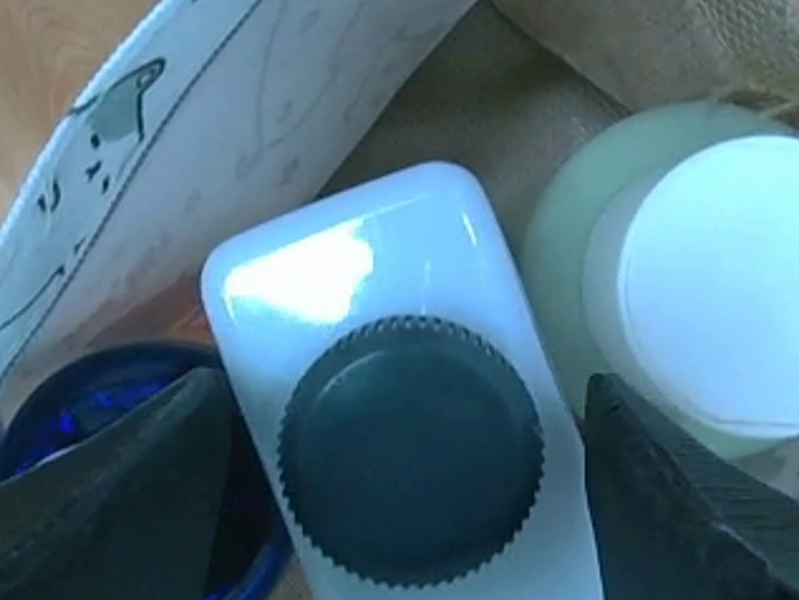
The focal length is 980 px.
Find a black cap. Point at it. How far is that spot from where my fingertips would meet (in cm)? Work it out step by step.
Where the fingertips would meet: pixel (403, 397), depth ~ 14.9 cm
Black cap: pixel (412, 432), depth ~ 12.9 cm
Forward = object depth - fingertip depth = 12.9 - 14.9 = -2.0 cm
Right of the fingertips ~ 0.2 cm
Down from the fingertips ~ 0.2 cm
Straight-line distance = sqrt(forward**2 + right**2 + down**2) = sqrt((-2.0)**2 + 0.2**2 + 0.2**2) = 2.0 cm
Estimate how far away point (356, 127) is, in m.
0.289
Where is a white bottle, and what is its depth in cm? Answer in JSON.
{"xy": [714, 260], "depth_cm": 14.9}
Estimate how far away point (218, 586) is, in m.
0.167
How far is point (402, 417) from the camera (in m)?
0.129
